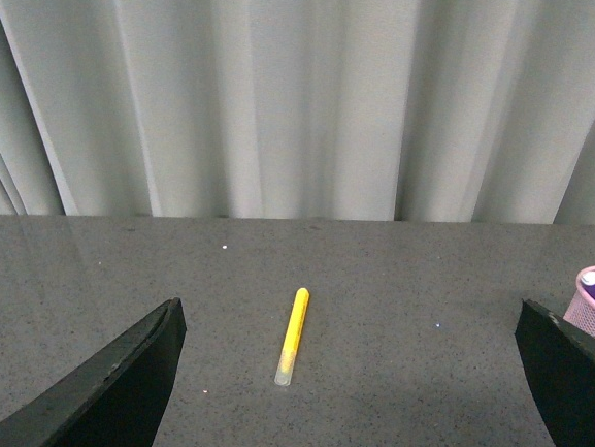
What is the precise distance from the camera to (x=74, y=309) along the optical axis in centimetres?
48.6

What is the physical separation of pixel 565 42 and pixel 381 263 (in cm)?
38.6

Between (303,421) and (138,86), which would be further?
(138,86)

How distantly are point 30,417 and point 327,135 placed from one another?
0.587 m

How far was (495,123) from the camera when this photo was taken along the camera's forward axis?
59.2 cm

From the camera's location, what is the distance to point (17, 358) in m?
0.422

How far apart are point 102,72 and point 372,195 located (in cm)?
42.5

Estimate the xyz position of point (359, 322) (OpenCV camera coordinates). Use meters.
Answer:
(0.071, 0.114, 0.470)

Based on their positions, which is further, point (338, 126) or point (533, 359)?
point (338, 126)

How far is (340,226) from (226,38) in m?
0.312

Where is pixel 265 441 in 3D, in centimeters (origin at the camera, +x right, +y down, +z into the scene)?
(-2.7, 18.6, 34.9)

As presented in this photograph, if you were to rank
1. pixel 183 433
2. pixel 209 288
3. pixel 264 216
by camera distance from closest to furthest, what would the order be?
pixel 183 433 → pixel 209 288 → pixel 264 216

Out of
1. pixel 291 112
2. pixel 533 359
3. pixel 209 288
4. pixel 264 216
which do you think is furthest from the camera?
pixel 264 216

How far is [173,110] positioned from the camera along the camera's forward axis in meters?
0.584

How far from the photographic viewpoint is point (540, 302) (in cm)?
50.4

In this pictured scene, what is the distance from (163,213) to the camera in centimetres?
66.5

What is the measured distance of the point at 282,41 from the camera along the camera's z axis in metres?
0.522

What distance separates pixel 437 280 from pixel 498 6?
0.345 meters

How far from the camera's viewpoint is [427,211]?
676mm

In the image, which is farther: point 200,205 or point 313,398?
point 200,205

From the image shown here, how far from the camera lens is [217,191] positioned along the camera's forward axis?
677 millimetres

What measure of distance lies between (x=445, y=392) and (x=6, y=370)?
1.421 ft

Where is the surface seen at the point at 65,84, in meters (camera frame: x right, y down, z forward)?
(-0.313, -0.188, 0.562)
